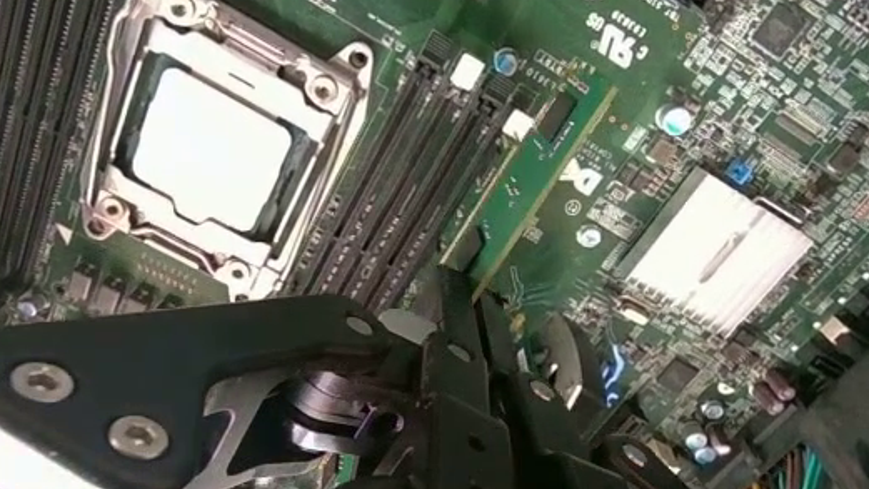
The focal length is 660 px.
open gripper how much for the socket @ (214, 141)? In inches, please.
I'd put it at 3.0 inches.
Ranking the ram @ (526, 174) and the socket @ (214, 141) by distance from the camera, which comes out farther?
The socket is farther.
